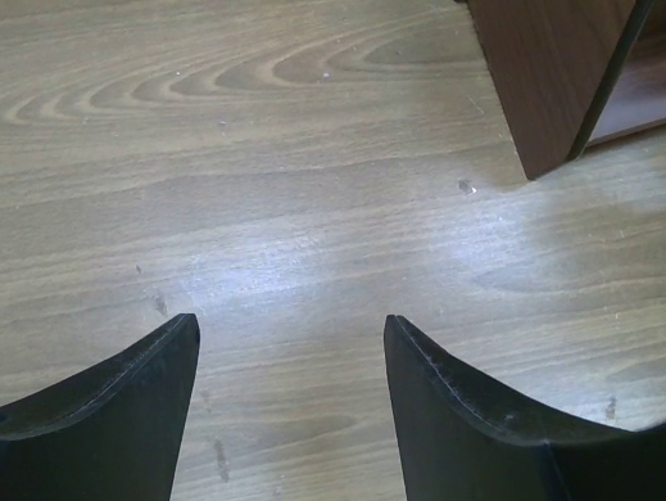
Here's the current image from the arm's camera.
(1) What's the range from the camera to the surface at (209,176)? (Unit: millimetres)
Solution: 298
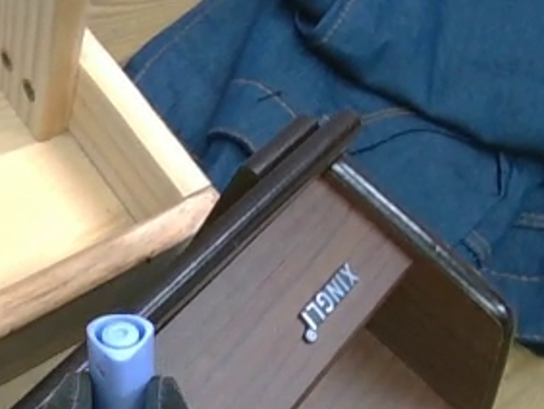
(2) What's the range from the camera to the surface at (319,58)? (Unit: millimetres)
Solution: 436
